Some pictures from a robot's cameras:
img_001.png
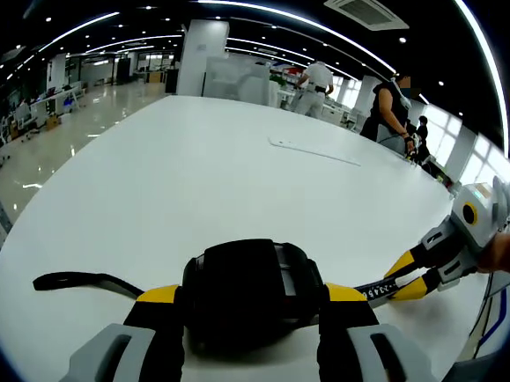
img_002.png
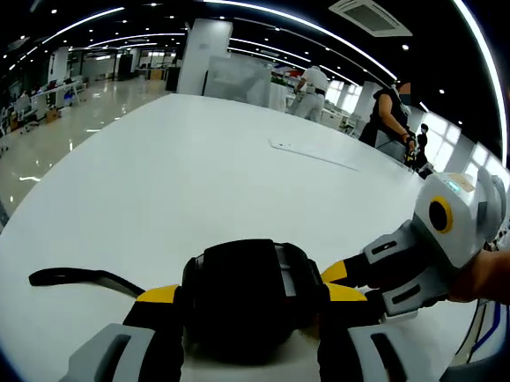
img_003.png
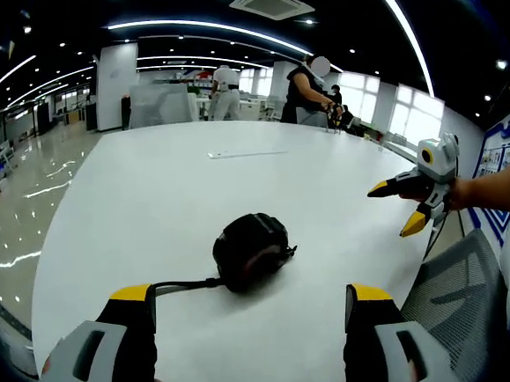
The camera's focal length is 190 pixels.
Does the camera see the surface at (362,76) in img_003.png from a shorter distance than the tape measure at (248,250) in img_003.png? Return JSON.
{"value": false}
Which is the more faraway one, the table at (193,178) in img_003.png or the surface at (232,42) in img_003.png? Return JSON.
{"value": "surface at (232,42) in img_003.png"}
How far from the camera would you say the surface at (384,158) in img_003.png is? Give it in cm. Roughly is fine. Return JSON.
{"value_cm": 109}
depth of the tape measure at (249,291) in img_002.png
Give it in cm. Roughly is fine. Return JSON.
{"value_cm": 8}
